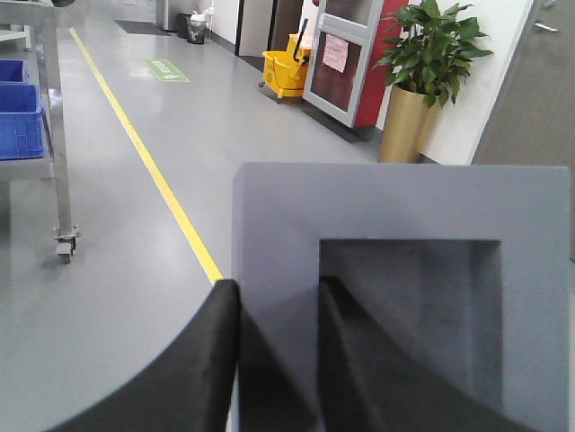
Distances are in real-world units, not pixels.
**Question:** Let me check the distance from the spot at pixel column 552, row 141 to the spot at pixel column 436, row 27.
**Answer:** 0.86 m

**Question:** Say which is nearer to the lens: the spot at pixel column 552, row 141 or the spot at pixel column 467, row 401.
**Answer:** the spot at pixel column 467, row 401

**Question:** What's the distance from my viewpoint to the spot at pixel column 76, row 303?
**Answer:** 1.47 m

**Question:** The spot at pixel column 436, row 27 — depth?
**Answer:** 2.46 m

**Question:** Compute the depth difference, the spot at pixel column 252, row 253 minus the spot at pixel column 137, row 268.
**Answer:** -1.55 m

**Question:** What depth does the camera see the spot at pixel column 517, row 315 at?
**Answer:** 0.12 m

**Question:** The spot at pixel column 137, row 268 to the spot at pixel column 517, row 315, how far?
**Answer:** 1.67 m

